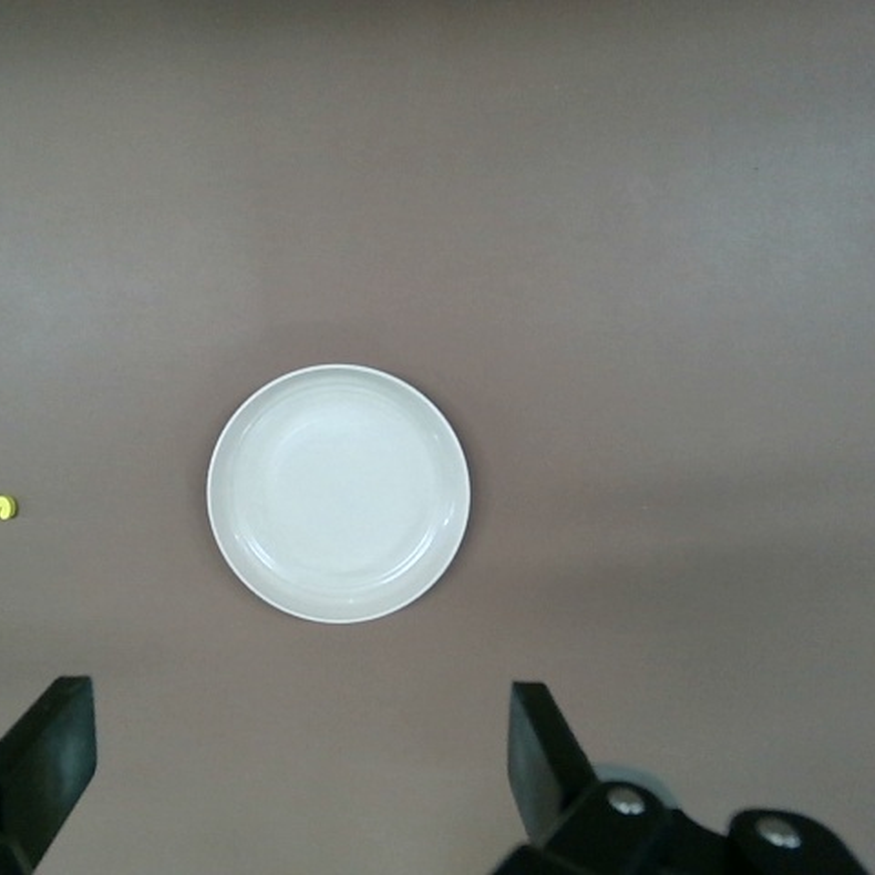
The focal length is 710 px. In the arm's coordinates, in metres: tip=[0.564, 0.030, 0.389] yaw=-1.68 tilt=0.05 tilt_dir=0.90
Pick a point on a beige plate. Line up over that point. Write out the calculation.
Beige plate: pixel (336, 494)
Going straight down, the gripper lands at: (356, 472)
Error right in the image ≈ -0.016 m
Error up in the image ≈ -0.018 m
Image right, in the arm's axes = (cos(yaw), sin(yaw)) = (cos(-1.68), sin(-1.68)) = (-0.109, -0.994)
Image up, in the arm's axes = (-sin(yaw), cos(yaw)) = (0.994, -0.109)
Move = error right × image right + error up × image up = -0.016 × (-0.109, -0.994) + (-0.018) × (0.994, -0.109) = (-0.016, 0.018) m
New position = tip + move = (0.564, 0.030) + (-0.016, 0.018) = (0.548, 0.048) m
Length of the move = √((-0.016)² + 0.018²) = 0.024 m
Lined up before the move (within 0.02 m)? 0.024 ≥ 0.02, so no
